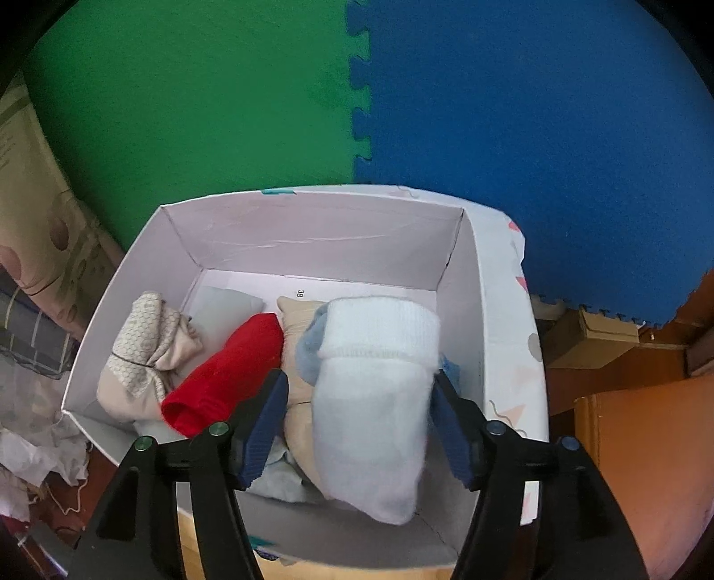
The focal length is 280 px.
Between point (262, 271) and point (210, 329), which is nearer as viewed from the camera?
point (210, 329)

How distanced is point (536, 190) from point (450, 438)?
0.403 m

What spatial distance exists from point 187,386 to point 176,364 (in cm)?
5.8

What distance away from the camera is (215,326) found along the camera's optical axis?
22.7cm

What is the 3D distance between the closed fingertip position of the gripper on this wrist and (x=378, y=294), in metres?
0.160

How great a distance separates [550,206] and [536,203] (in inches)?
1.09

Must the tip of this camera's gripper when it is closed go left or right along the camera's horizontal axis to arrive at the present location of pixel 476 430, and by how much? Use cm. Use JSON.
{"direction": "right", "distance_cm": 3.6}

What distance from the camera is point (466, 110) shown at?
252mm

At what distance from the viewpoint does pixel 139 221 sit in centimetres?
45.5

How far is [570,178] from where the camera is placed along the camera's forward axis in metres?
0.281

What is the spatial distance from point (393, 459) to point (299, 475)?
0.350 feet

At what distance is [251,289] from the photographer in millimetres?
286

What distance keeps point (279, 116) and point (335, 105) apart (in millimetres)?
78

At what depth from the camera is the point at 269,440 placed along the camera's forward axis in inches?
3.27

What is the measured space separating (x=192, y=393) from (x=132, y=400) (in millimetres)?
74

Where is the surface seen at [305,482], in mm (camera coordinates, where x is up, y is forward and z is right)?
(-126, 162, -37)

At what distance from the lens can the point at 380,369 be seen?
9.7 cm

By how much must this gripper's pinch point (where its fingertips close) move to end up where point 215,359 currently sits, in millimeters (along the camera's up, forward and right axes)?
(2, 23, -90)

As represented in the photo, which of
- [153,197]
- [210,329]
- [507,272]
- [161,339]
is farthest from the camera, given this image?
[153,197]

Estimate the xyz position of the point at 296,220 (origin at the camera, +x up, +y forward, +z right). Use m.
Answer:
(0.074, 0.226, -0.052)

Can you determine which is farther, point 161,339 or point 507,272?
point 507,272

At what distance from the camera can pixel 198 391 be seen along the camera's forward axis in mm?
125

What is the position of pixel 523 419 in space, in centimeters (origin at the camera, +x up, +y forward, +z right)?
(-10.9, 20.9, 15.8)

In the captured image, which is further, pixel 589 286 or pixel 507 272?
pixel 589 286

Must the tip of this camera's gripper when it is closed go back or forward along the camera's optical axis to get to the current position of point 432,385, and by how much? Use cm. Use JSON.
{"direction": "back", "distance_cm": 2.6}

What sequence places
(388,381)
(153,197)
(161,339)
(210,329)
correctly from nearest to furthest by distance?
(388,381) → (161,339) → (210,329) → (153,197)

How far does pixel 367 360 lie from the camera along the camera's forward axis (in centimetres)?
9.9
